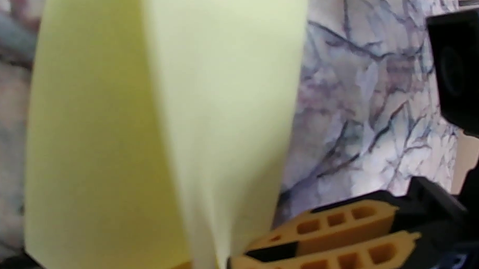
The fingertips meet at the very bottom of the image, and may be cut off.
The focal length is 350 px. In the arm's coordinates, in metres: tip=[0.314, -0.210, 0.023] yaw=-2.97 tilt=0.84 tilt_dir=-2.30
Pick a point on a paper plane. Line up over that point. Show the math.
Paper plane: pixel (128, 91)
Going straight down, the gripper lands at: (180, 247)
Error right in the picture ≈ -0.015 m
Error up in the picture ≈ 0.047 m
Picture right, in the arm's axes = (cos(yaw), sin(yaw)) = (cos(-2.97), sin(-2.97)) = (-0.985, -0.171)
Picture up, in the arm's axes = (-sin(yaw), cos(yaw)) = (0.171, -0.985)
Move = error right · picture right + error up · picture up = -0.015 · (-0.985, -0.171) + 0.047 · (0.171, -0.985) = (0.023, -0.044) m
Goal = tip + move = (0.314, -0.210) + (0.023, -0.044) = (0.337, -0.254) m
Distance to move = √(0.023² + (-0.044)²) = 0.050 m
Lined up to begin with (within 0.02 m)? 0.050 ≥ 0.02, so no
